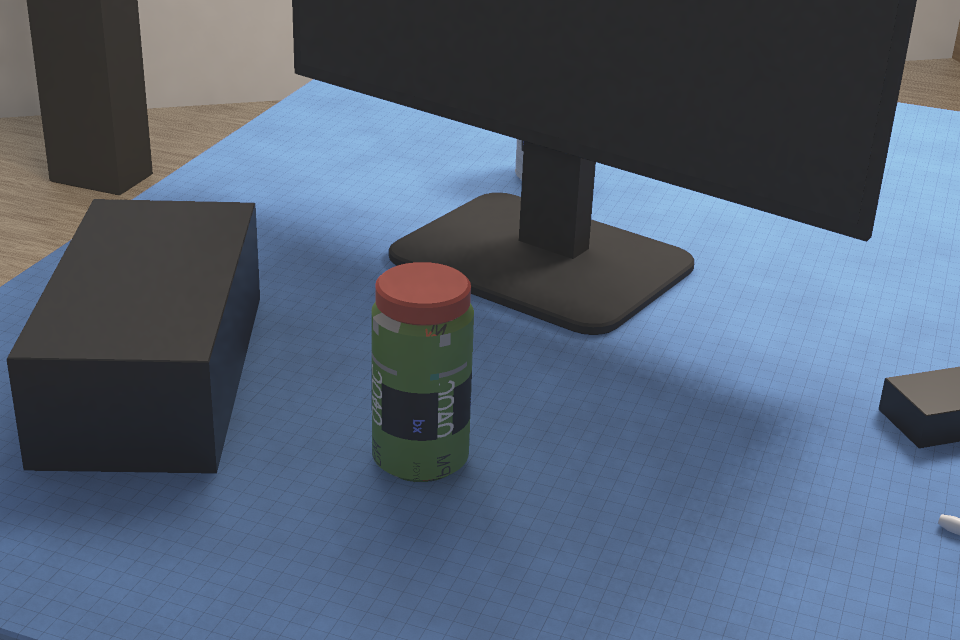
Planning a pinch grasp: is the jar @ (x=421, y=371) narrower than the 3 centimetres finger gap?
No.
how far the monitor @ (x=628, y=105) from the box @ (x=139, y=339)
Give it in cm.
41 centimetres.
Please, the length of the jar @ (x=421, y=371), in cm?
14 centimetres.
